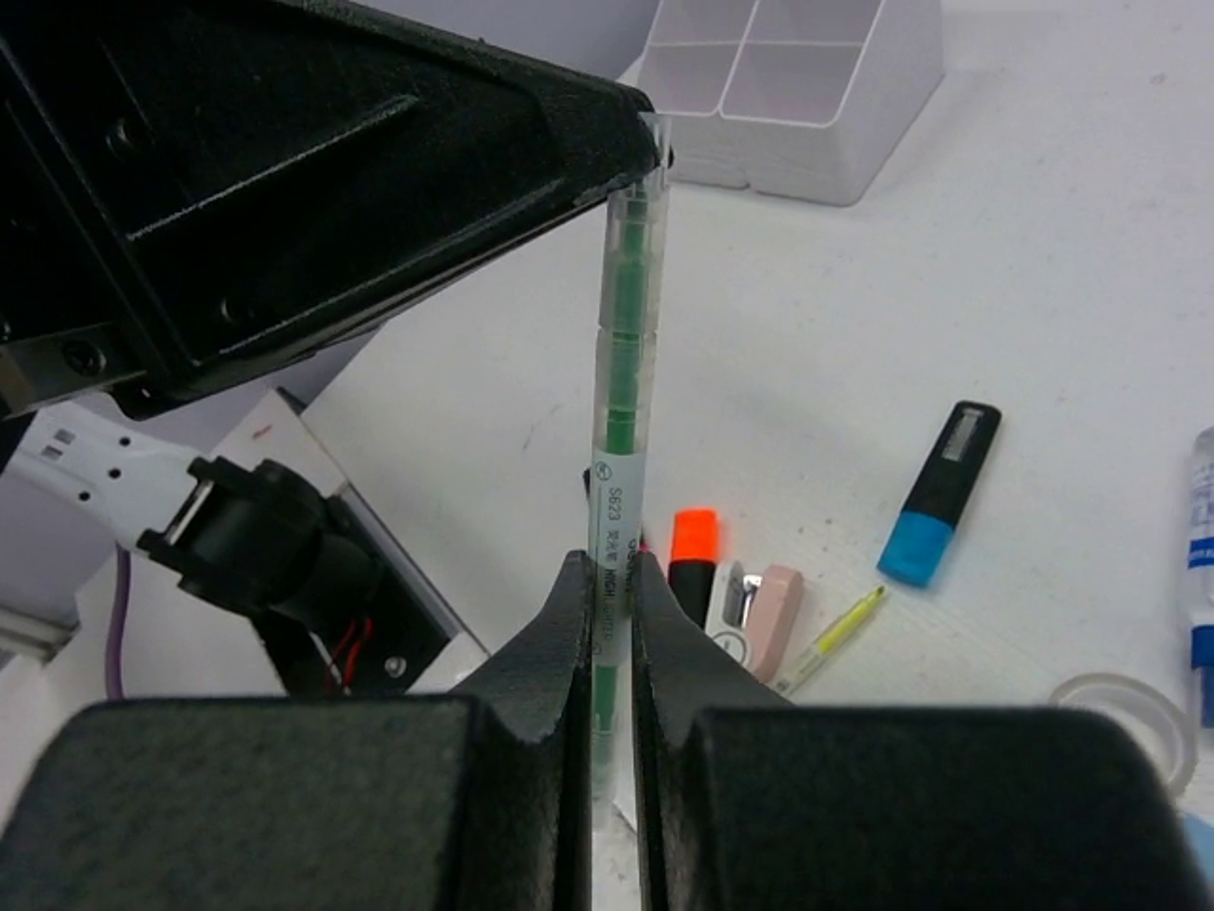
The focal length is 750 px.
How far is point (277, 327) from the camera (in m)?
0.12
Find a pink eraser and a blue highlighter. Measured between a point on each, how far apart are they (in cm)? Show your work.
Pink eraser: pixel (778, 602), depth: about 37.1 cm
Blue highlighter: pixel (930, 517), depth: about 36.6 cm
Offset across the image: about 8.5 cm
Depth offset = 37.1 - 36.6 = 0.5 cm
Total distance = sqrt(offset across the image^2 + depth offset^2) = sqrt(8.5^2 + 0.5^2) = 8.5 cm
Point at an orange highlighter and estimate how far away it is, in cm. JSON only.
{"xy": [697, 530], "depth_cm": 42.3}
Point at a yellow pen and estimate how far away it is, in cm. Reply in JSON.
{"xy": [845, 627], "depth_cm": 36.7}
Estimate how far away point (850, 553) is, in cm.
39.2
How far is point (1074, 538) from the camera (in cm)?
34.6
